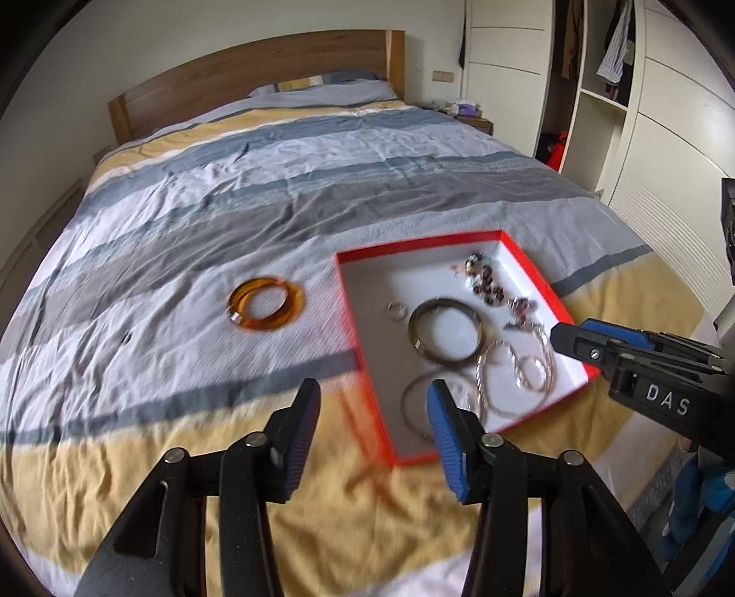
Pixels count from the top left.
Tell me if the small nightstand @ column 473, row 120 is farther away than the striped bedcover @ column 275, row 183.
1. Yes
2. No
1. Yes
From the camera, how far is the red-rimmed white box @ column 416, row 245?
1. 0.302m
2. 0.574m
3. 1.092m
1. 0.302m
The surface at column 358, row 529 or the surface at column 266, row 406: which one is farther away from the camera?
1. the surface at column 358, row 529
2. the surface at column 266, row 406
2. the surface at column 266, row 406
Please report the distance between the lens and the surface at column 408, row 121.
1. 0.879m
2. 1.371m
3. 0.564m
1. 0.879m
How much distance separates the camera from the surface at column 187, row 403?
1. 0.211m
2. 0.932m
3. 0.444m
1. 0.211m
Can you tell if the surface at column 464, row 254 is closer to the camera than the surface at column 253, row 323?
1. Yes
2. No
2. No
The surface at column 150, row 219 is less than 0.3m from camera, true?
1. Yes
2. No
2. No
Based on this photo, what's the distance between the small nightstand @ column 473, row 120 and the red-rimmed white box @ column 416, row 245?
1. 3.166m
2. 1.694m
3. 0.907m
2. 1.694m
